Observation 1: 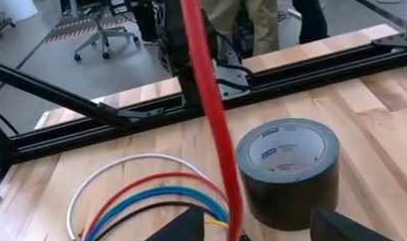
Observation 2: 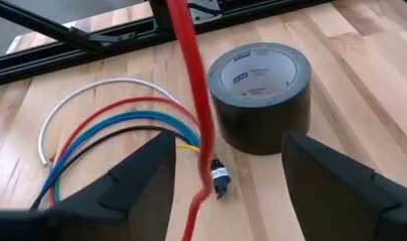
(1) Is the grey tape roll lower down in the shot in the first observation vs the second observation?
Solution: yes
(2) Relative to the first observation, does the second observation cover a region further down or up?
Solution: down
